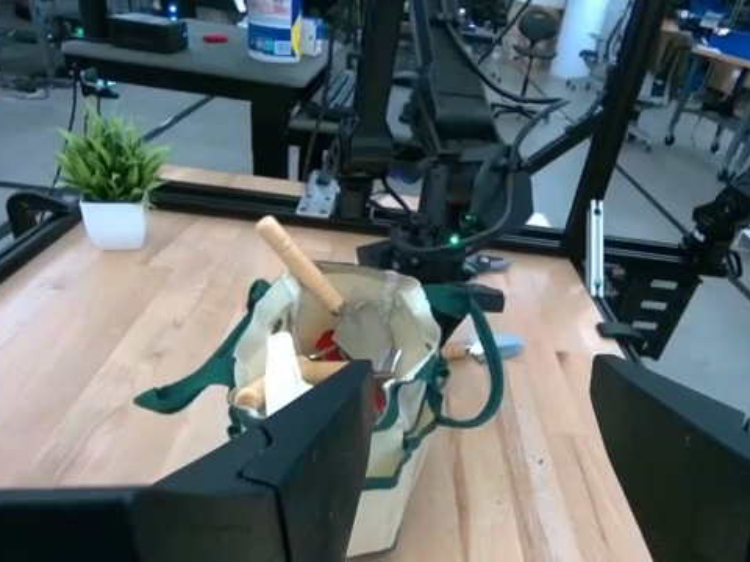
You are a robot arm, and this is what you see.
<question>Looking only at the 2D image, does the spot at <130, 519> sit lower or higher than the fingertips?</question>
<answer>lower</answer>
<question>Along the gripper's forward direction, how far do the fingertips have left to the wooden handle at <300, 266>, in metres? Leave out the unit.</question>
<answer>0.280</answer>
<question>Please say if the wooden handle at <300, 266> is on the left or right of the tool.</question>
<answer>left</answer>
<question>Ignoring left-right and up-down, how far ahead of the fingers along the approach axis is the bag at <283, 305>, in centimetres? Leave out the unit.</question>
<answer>25.4</answer>
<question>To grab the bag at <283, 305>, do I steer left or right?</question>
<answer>left</answer>
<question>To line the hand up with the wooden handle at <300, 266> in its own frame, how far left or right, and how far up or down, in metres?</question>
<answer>left 0.114; down 0.065</answer>
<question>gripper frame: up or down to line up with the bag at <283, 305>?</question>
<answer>down</answer>
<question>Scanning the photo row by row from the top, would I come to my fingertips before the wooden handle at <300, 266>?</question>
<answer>no</answer>
